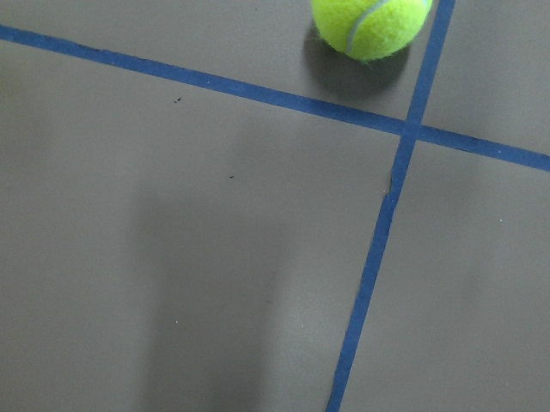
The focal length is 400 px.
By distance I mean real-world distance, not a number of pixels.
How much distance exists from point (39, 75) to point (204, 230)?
0.534 ft

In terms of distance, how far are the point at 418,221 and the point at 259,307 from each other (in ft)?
0.409

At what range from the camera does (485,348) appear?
26.8 cm

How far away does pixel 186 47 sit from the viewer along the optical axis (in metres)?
0.273

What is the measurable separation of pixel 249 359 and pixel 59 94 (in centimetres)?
23.2

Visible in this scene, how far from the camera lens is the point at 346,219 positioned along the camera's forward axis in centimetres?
27.1

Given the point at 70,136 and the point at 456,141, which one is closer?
the point at 456,141

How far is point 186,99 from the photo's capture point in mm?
275

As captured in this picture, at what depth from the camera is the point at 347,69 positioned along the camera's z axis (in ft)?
0.867

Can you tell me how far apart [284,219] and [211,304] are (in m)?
0.080

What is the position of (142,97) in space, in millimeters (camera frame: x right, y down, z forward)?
(-94, -75, 278)

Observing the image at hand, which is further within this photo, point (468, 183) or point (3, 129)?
point (3, 129)

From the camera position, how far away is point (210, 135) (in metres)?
0.275

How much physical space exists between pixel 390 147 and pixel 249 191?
10.0 cm

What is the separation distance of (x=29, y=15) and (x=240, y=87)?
0.528 feet

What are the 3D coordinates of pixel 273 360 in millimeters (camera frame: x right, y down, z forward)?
(-2, 111, 282)

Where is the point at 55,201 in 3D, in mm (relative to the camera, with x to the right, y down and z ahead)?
(-160, -2, 289)

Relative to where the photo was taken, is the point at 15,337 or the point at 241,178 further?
the point at 15,337

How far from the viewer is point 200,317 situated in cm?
28.4

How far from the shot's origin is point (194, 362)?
0.287m

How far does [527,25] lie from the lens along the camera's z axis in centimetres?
25.3
